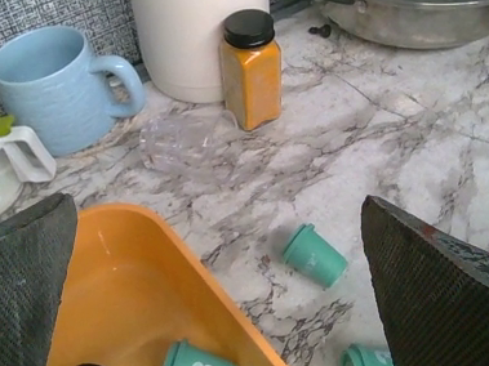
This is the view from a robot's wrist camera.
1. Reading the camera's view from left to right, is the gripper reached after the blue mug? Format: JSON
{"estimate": "yes"}
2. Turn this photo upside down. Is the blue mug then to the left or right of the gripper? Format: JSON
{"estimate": "right"}
